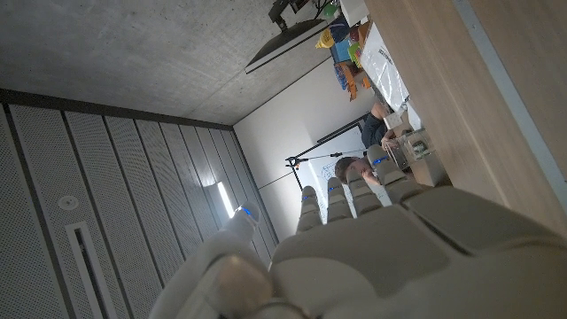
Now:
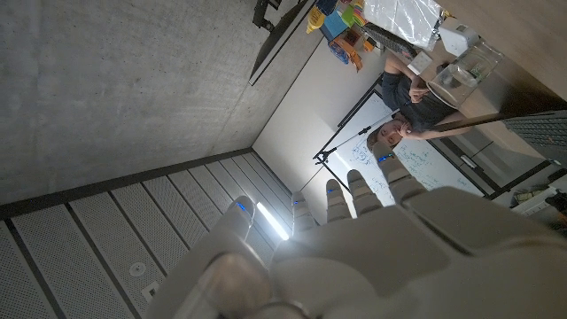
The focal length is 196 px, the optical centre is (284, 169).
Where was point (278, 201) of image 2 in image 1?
[240, 187]
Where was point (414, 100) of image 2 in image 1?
[384, 147]
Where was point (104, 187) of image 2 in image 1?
[56, 104]
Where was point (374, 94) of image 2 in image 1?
[356, 127]
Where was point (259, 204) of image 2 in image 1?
[220, 183]
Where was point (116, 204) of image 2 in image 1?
[66, 126]
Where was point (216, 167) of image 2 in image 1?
[189, 132]
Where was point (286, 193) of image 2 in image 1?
[251, 184]
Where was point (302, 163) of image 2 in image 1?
[275, 161]
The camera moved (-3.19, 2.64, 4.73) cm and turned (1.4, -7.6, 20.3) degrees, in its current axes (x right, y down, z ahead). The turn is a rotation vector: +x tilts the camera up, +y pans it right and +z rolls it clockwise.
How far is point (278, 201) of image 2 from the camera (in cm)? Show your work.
Match in image 1: (240, 187)
Lens distortion: small
With the camera's turn undone = (240, 187) rotated by (-1.4, 7.6, -20.3) degrees = (276, 201)
Shift in x = 276 - 278 = -2 px, too small to triangulate
Estimated depth ~ 229.9 cm
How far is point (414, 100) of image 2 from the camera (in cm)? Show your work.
Match in image 1: (384, 147)
Lens distortion: small, but non-square pixels can throw off triangulation
Estimated depth ~ 112.3 cm
